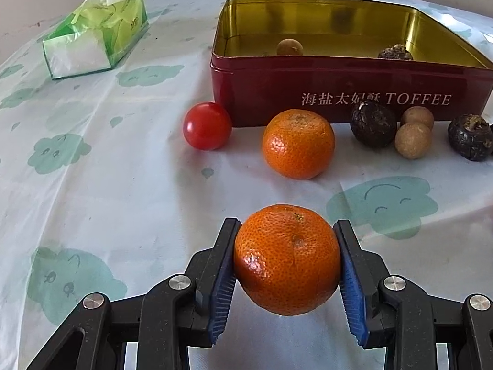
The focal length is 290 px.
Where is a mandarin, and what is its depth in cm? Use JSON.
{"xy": [287, 259], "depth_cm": 8.9}
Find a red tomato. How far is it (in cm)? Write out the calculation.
Position in the image: (207, 126)
Opposite edges: (182, 126), (232, 126)
Size in pixels = 232 - 182 = 50 px
True size ≈ 3.1 cm
Depth = focal length × true size / size in pixels = 290 × 3.1 / 50 = 18.0 cm
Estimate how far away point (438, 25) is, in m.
0.279
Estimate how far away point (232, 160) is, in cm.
17.9
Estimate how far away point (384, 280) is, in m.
0.080
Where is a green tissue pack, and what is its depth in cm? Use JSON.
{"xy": [98, 37], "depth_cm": 24.8}
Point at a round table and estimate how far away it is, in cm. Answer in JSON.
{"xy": [46, 190], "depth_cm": 14.9}
